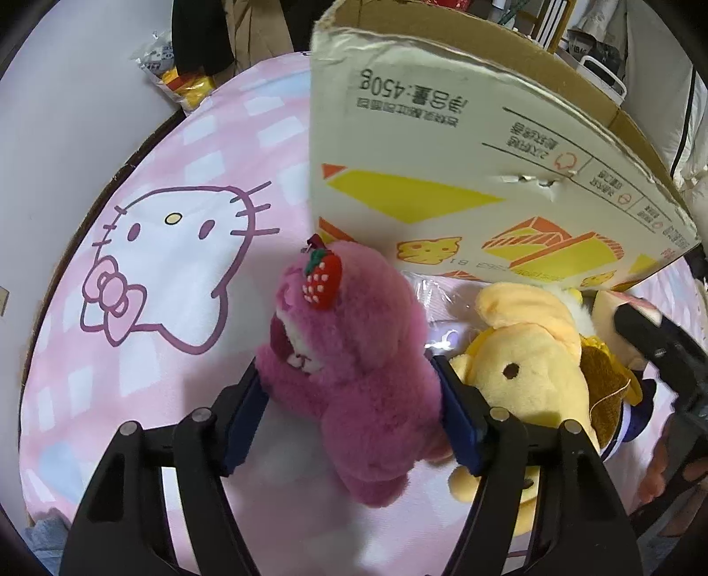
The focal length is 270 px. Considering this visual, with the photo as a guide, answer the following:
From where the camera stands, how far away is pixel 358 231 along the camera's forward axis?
10.7cm

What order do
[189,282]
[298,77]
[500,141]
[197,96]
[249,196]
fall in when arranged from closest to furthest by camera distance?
1. [500,141]
2. [189,282]
3. [249,196]
4. [298,77]
5. [197,96]

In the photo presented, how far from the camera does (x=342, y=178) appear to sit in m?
0.08

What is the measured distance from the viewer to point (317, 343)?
0.09 m

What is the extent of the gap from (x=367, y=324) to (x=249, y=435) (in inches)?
2.16

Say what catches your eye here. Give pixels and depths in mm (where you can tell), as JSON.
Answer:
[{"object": "magenta bear plush", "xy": [354, 355], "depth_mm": 84}, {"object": "snack bag", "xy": [186, 84], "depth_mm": 571}, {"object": "white wall", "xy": [67, 133]}, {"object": "yellow plush", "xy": [526, 368], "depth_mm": 80}, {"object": "cardboard box", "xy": [443, 155], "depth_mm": 66}]

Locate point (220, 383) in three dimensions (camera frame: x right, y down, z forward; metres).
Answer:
(-0.064, 0.046, 0.118)

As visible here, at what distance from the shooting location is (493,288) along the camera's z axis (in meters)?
0.11

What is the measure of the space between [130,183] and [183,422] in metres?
0.24

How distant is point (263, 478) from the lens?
104 millimetres

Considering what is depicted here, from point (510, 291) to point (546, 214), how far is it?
0.120ft

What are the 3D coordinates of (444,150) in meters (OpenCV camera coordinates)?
(0.025, -0.037, 0.064)

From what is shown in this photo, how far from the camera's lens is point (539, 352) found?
3.14 inches

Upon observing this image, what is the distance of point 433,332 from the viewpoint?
0.430 ft

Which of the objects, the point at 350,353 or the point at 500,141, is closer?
the point at 500,141

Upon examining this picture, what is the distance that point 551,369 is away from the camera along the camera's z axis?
2.92 inches

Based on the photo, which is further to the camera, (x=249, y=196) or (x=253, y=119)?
(x=253, y=119)

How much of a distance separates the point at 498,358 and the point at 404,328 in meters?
0.04
